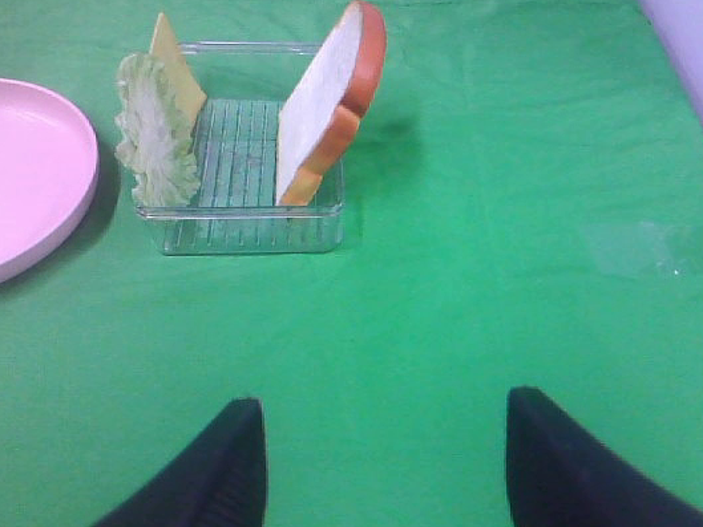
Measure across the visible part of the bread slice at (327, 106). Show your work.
Real span ~ 14.0 cm
Edges: (275, 190), (383, 20)
Span in pixels = sqrt((383 - 275)**2 + (190 - 20)**2) = 201 px
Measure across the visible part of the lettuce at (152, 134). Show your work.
Real span ~ 9.8 cm
Edges: (139, 53), (164, 206)
Span in pixels = sqrt((164 - 139)**2 + (206 - 53)**2) = 155 px
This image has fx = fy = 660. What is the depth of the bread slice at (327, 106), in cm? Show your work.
Distance from the camera = focal length * real span / span in pixels = 660 * 14.0 / 201 = 46.0 cm
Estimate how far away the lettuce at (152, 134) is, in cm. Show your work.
Distance from the camera = focal length * real span / span in pixels = 660 * 9.8 / 155 = 41.7 cm
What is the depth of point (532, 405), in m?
0.109
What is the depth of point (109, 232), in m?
0.462
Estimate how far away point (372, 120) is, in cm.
56.1
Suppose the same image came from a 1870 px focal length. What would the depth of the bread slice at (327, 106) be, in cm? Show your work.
Distance from the camera = focal length * real span / span in pixels = 1870 * 14.0 / 201 = 130.2 cm
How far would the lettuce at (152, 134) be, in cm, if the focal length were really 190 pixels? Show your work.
Distance from the camera = focal length * real span / span in pixels = 190 * 9.8 / 155 = 12.0 cm
